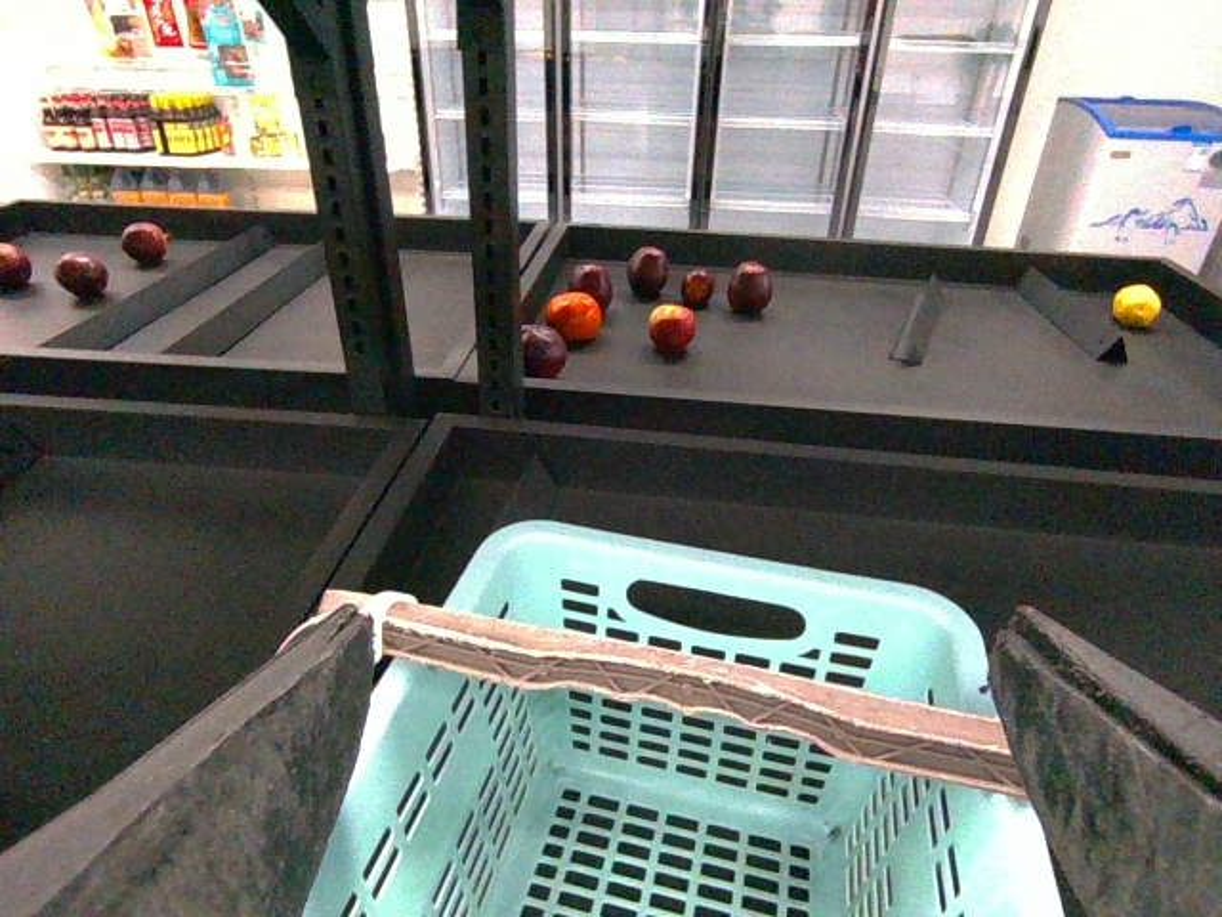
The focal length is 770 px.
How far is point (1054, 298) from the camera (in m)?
1.37
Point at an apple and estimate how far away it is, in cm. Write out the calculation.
Pixel: (673, 329)
Endpoints: (673, 304), (673, 354)
Apparent span = 354 - 304 = 50 px
Actual span ≈ 7.6 cm
Distance from the camera = focal length * actual span / apparent span = 770 * 7.6 / 50 = 117.0 cm
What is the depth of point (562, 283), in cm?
142.5
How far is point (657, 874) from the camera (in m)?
0.48
